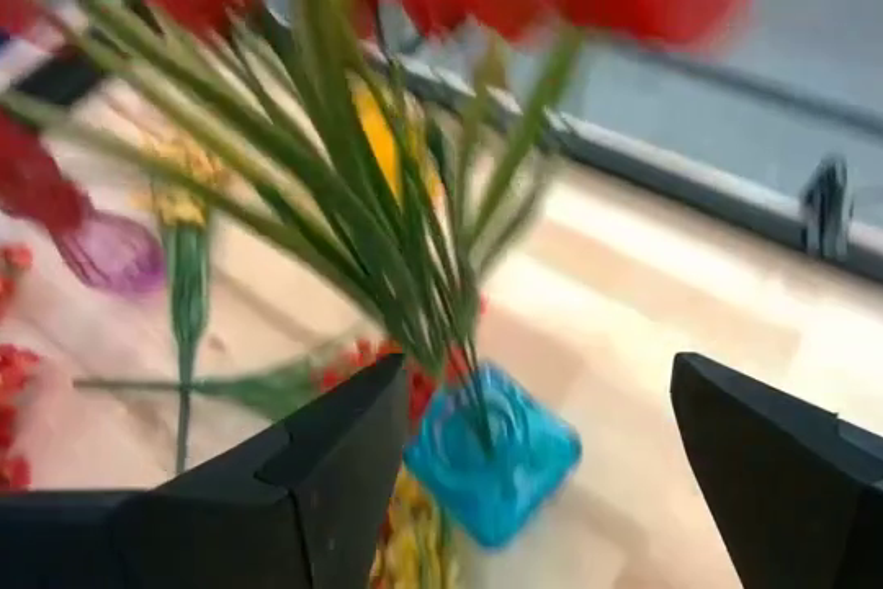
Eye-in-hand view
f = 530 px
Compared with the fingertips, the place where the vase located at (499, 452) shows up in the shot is lower.
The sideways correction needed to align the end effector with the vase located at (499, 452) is 0.5 in to the left.
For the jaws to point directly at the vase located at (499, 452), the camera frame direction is down.
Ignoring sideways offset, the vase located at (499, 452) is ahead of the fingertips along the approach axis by 3.5 in.
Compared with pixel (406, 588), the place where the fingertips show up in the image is higher.
